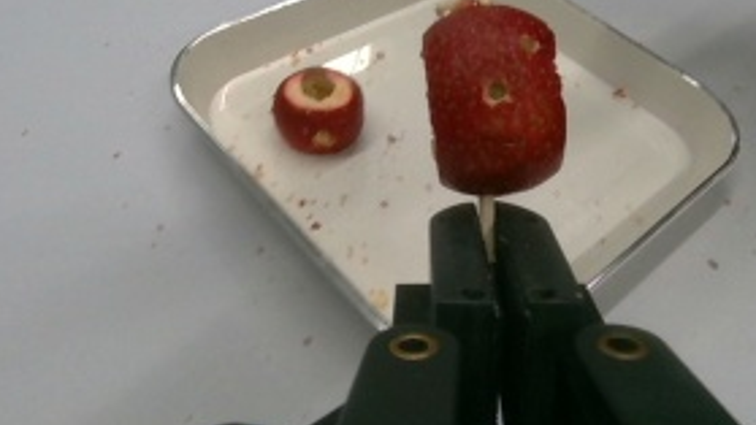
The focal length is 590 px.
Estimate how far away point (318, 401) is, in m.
0.14
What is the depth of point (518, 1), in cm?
24.8
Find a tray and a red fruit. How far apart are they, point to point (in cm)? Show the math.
Tray: pixel (651, 133), depth: about 21.5 cm
Red fruit: pixel (489, 44), depth: about 7.5 cm
Difference in the image plane: about 7.7 cm
Depth difference = 21.5 - 7.5 = 14.0 cm
Distance = sqrt(difference in the image plane^2 + depth difference^2) = sqrt(7.7^2 + 14.0^2) = 16.0 cm
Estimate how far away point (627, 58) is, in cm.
22.3
